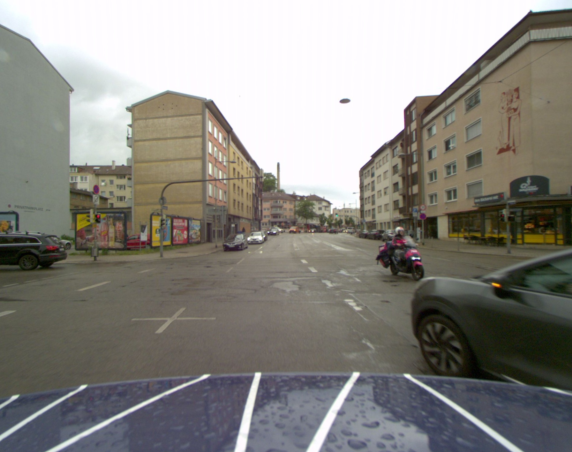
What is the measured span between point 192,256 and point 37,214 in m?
18.0

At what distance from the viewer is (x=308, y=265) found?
1907 centimetres

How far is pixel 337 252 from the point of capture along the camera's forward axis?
30.3 m

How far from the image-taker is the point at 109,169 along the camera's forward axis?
6954 cm

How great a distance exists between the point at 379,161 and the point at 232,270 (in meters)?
52.1

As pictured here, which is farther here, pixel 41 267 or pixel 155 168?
pixel 155 168

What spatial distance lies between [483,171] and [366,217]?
41531 millimetres

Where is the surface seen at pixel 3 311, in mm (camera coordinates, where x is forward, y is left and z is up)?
(6012, 6480, -1950)

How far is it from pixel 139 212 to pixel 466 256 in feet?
117

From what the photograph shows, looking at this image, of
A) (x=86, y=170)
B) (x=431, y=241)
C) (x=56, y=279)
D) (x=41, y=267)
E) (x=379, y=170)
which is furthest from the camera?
(x=86, y=170)

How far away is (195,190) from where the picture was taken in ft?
118

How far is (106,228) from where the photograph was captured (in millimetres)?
19974

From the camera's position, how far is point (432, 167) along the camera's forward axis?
37540mm

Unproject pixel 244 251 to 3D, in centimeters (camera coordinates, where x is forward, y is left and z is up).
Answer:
(2427, 365, -216)

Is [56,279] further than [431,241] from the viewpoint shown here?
No

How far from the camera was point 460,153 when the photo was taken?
104 ft

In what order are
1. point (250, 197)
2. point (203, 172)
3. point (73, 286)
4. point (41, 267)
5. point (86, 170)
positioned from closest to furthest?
point (73, 286) < point (41, 267) < point (203, 172) < point (250, 197) < point (86, 170)

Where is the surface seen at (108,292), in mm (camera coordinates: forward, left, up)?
(8054, 5259, -1967)

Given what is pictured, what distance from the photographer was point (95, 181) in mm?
66257

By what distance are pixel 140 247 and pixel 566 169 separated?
3125cm

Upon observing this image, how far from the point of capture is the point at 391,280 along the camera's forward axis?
10390mm

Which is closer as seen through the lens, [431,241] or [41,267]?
[41,267]

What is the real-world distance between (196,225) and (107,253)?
12.7 m
